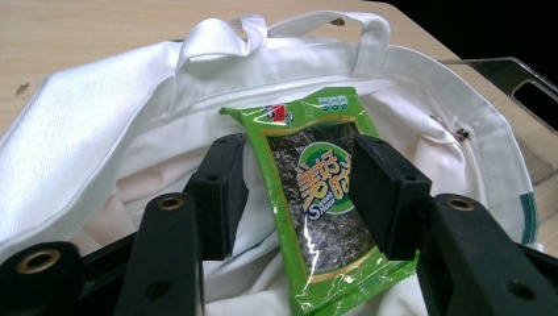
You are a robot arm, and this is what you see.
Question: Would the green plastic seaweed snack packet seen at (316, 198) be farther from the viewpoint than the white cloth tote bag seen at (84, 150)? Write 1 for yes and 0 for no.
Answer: 1

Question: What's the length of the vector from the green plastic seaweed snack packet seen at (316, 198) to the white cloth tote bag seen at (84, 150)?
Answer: 0.126 m

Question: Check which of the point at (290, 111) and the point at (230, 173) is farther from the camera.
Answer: the point at (290, 111)

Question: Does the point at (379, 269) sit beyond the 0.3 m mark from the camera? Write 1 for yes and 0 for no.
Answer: 0

